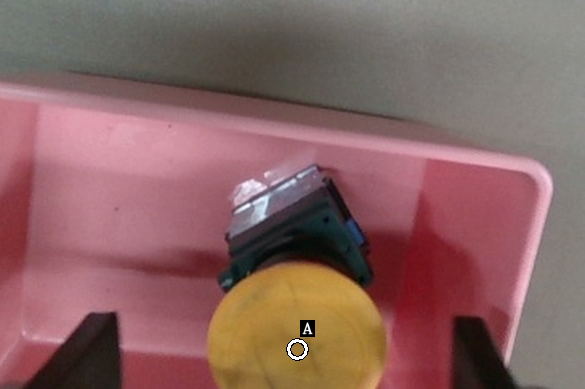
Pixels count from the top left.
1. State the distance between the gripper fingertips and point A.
1.3 inches
